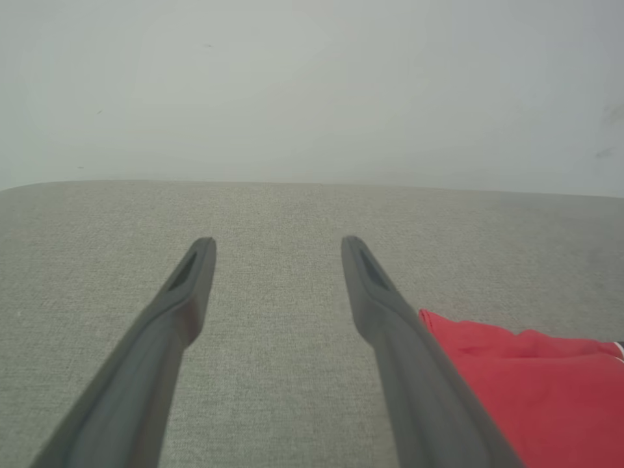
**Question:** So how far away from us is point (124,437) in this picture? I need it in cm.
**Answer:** Approximately 5.4 centimetres.

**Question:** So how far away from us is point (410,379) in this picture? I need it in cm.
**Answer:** Approximately 6.4 centimetres.

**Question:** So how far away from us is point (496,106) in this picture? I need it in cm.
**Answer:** Approximately 63.6 centimetres.

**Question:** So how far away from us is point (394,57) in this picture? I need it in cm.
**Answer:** Approximately 56.3 centimetres.

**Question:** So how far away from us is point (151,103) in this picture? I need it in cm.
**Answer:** Approximately 55.7 centimetres.

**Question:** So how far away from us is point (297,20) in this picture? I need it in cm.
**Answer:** Approximately 51.2 centimetres.

